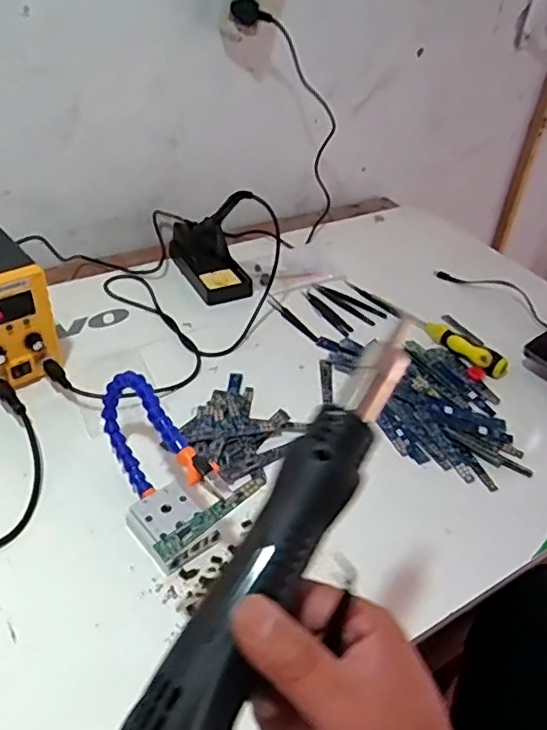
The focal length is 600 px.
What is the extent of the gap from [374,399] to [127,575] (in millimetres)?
314

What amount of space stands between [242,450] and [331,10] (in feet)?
2.38

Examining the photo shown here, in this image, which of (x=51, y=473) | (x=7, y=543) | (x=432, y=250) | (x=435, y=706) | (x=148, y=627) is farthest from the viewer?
(x=432, y=250)

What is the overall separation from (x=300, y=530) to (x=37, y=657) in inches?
11.98

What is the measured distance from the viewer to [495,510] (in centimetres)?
59.3

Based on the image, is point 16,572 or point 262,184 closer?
point 16,572

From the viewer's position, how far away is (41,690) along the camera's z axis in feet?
1.43

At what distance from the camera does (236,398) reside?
669 millimetres

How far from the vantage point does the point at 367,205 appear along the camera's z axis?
3.685 feet

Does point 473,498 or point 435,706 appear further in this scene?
point 473,498

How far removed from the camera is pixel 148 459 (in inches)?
23.83

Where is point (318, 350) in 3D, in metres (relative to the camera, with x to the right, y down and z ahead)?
(0.057, -0.018, 0.758)

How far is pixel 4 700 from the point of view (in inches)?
16.97

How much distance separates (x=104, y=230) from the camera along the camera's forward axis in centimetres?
98.9

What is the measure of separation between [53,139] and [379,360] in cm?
79.9

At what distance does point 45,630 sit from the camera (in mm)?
471

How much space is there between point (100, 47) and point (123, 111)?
9.1 centimetres

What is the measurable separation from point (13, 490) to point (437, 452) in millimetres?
421

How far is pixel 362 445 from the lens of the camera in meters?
0.29

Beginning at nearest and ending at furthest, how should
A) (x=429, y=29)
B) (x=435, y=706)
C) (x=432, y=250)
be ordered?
1. (x=435, y=706)
2. (x=432, y=250)
3. (x=429, y=29)

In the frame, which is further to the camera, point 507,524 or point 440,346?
point 440,346

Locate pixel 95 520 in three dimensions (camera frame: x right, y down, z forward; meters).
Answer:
(-0.161, 0.141, 0.548)

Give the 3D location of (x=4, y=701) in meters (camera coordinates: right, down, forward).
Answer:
(-0.191, 0.240, 0.430)
